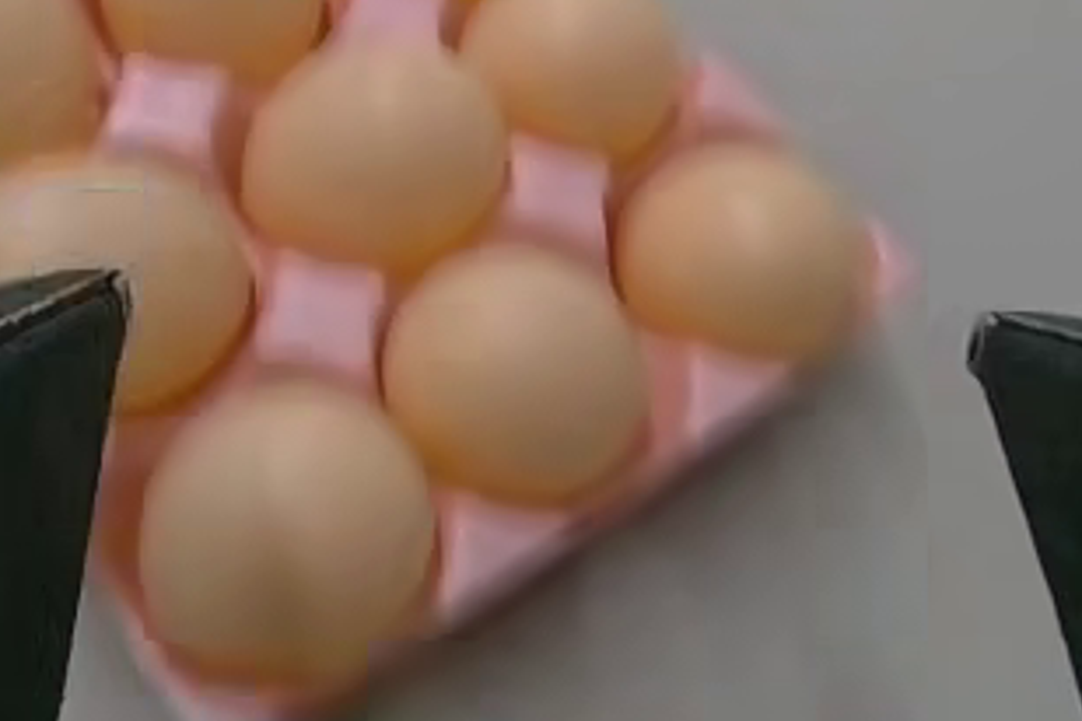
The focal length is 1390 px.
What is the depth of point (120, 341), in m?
0.10
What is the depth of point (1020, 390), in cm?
9.6
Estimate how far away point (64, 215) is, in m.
0.20
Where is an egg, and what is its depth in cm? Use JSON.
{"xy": [288, 502], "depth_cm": 17.7}
